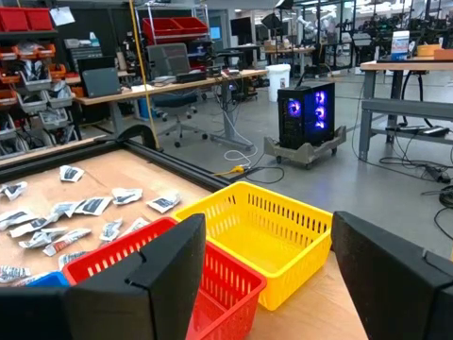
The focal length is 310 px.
How far to the left or right of where the gripper is pointing is the white printed packet seen at x=76, y=234? Roughly is fine.
Left 0.23m

Find the gripper-frame vertical offset from the pointing axis to the yellow bin seen at x=267, y=228. Roughly is fine.
Down 0.14m

Forward gap along the gripper's axis between gripper tips and the white printed packet seen at x=76, y=234? Roughly is fine.
0.26m

Relative to where the hand is now, is the yellow bin seen at x=267, y=228 left or right?
Right

